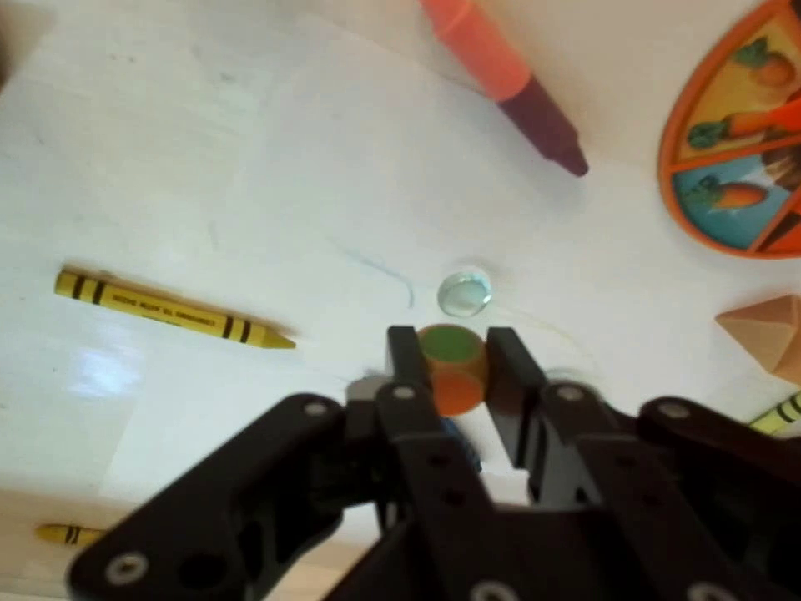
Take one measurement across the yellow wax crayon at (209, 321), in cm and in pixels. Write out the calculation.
Actual size ≈ 8.5 cm
Endpoints: (57, 281), (296, 344)
Size in the image = sqrt((296 - 57)^2 + (344 - 281)^2) = 247 px
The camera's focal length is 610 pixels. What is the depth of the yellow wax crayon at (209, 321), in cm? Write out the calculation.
Distance = focal length * actual size / size in the image = 610 * 8.5 / 247 = 21.0 cm
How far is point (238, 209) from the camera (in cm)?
18.8
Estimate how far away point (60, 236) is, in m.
0.197
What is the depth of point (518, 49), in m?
0.151
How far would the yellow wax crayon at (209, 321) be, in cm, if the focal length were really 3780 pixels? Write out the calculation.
Distance = focal length * actual size / size in the image = 3780 * 8.5 / 247 = 130.1 cm
